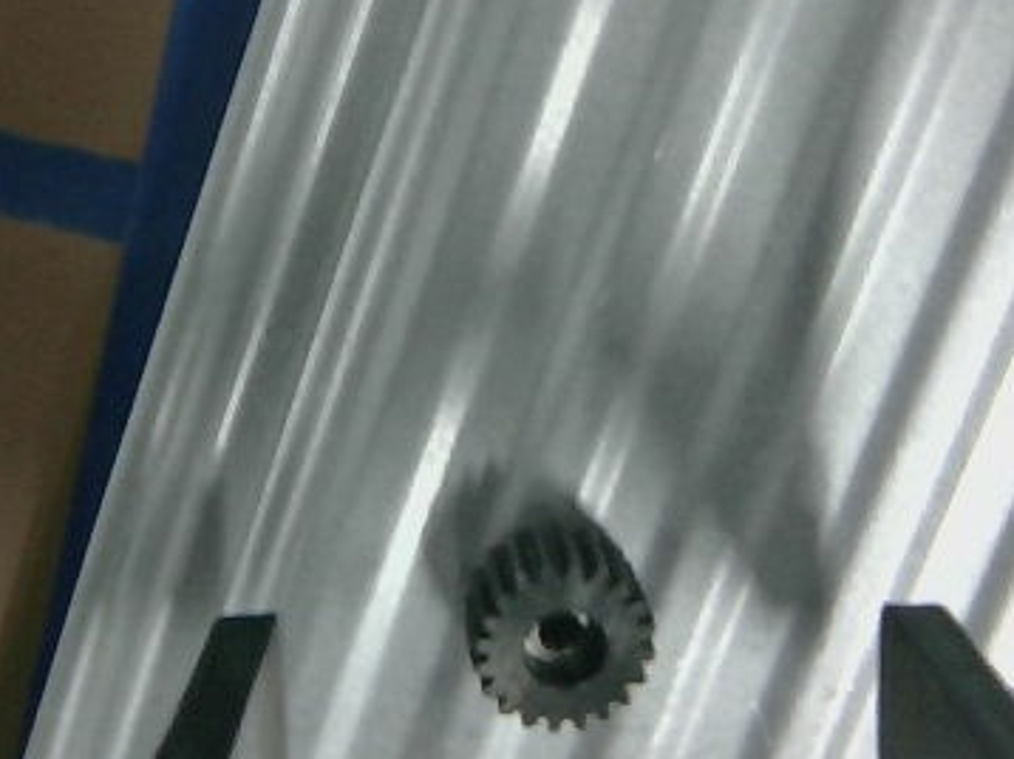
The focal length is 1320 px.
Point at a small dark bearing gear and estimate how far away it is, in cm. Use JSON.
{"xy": [559, 610], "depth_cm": 15.1}
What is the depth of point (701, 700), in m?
0.17
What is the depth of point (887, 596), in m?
0.16
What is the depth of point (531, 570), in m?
0.15
